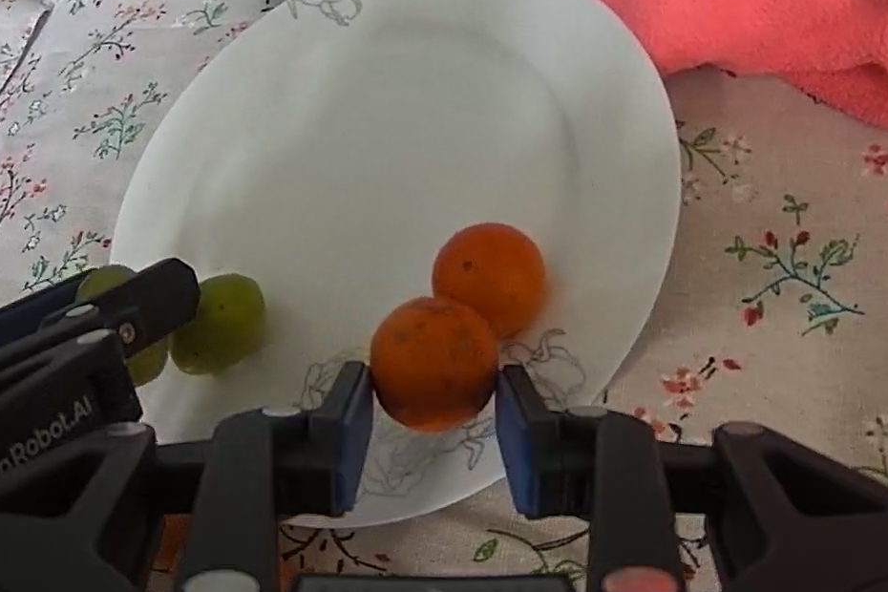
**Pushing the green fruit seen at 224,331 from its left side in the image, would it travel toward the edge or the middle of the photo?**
the middle

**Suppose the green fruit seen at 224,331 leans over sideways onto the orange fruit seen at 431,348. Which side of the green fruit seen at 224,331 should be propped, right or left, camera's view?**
right

